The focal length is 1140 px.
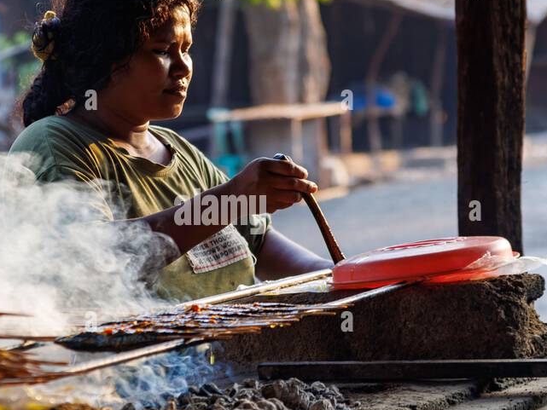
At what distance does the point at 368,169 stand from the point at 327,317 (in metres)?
15.7

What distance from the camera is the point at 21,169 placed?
10.6 feet

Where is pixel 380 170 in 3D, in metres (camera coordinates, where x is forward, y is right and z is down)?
(19.33, 1.78, -0.58)

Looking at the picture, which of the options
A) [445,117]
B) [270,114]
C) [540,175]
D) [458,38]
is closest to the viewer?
[458,38]

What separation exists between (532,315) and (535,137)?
66.9ft

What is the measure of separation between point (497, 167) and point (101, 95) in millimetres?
1587

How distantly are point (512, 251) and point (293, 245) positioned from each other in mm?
856

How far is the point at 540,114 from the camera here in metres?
25.3

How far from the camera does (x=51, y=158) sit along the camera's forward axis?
3.21 metres

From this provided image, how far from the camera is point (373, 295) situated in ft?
10.2

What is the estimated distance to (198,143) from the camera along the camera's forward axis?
58.5 feet

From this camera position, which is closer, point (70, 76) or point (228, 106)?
point (70, 76)

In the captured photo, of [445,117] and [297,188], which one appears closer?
[297,188]

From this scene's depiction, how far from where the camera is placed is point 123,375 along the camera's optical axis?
328cm

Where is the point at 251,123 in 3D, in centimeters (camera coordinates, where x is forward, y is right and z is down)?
(1639, -32, -117)

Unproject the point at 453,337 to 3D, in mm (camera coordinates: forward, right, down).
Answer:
(3408, 533, 393)

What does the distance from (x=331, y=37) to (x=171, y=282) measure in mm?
17578

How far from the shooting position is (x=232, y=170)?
15.6 meters

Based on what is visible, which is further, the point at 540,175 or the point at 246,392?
the point at 540,175

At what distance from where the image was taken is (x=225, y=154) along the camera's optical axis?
1620cm

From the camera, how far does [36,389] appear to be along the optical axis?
234 cm

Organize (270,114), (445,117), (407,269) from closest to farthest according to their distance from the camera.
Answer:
(407,269)
(270,114)
(445,117)

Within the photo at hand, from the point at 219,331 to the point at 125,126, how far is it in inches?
44.1
